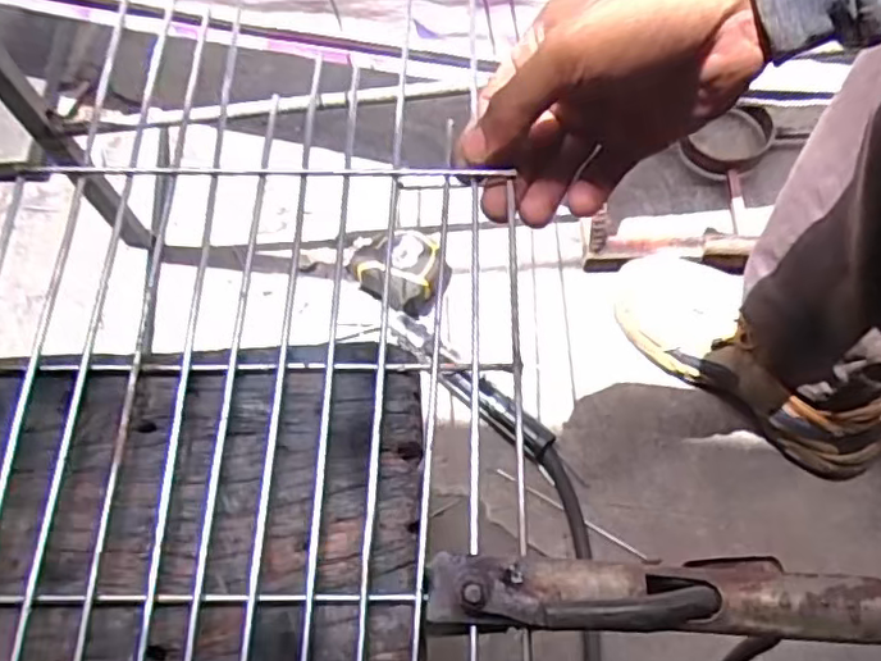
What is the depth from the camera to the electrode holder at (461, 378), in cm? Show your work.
Opposite edges: (390, 319), (544, 448)
Real span across the view ≈ 19.4 cm
Span in pixels = √((544 - 390)² + (448 - 319)²) = 201 px
Focal length ≈ 740 px
Distance = focal length · real span / span in pixels = 740 · 19.4 / 201 = 71.4 cm
